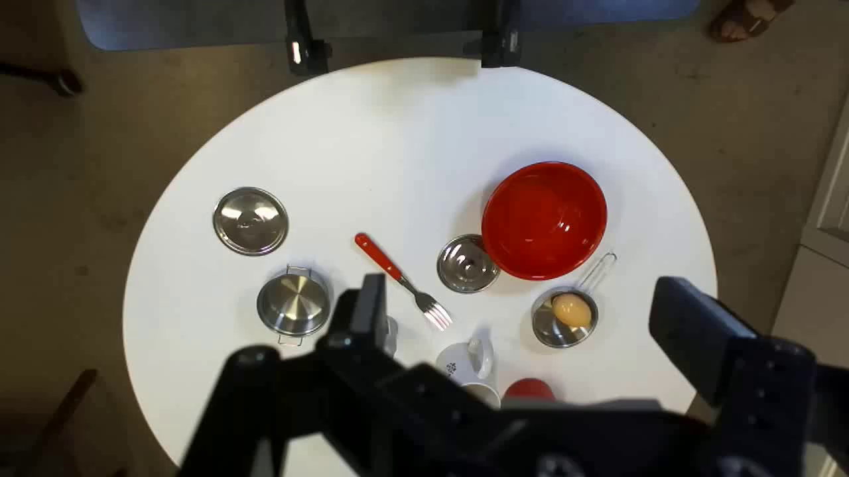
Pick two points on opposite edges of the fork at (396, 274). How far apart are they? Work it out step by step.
Actual span ≈ 19.9 cm
Opposite edges: (356, 234), (448, 326)
Span in pixels = √((448 - 356)² + (326 - 234)²) = 130 px
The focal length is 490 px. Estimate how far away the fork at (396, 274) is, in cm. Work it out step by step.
Distance from the camera = focal length × actual span / span in pixels = 490 × 19.9 / 130 = 75.0 cm
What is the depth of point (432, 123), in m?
0.63
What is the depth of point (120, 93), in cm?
137.3
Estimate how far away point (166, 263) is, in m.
0.68
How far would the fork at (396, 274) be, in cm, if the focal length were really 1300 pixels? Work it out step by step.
Distance from the camera = focal length × actual span / span in pixels = 1300 × 19.9 / 130 = 199.0 cm
